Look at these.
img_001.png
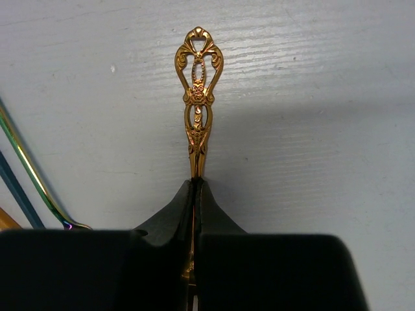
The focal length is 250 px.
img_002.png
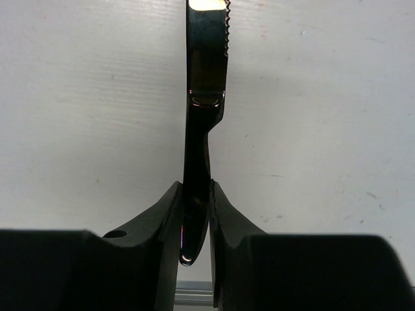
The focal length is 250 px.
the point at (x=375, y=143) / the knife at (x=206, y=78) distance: 211 millimeters
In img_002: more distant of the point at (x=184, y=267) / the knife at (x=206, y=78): the point at (x=184, y=267)
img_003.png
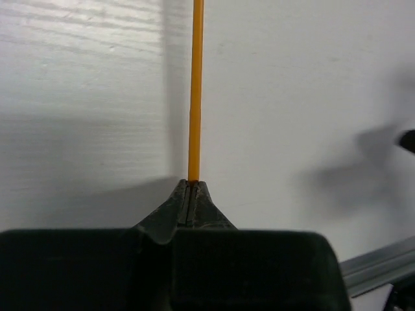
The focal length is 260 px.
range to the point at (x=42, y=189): 132 millimeters
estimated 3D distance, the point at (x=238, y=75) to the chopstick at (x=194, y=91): 37 millimeters
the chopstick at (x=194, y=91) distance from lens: 147 millimeters
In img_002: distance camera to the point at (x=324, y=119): 230 millimeters
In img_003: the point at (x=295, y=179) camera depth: 217 millimeters
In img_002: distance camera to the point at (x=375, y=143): 245 millimeters
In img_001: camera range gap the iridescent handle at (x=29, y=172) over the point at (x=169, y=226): 75 millimeters
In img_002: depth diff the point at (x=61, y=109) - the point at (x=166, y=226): 126 millimeters
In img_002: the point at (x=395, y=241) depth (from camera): 309 millimeters
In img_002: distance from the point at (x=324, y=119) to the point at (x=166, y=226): 199 millimeters
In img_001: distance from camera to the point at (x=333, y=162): 139 millimeters
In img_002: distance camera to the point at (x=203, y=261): 300 millimeters
